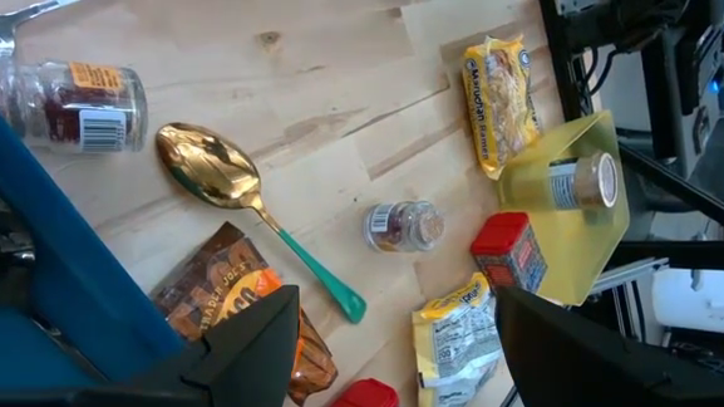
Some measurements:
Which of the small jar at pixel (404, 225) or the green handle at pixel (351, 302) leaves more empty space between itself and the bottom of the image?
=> The small jar.
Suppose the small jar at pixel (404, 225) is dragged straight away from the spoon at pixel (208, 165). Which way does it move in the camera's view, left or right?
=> Right.
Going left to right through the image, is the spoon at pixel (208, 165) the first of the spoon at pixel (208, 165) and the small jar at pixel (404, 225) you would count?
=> Yes.
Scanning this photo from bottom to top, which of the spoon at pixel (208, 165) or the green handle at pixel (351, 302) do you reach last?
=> The spoon.
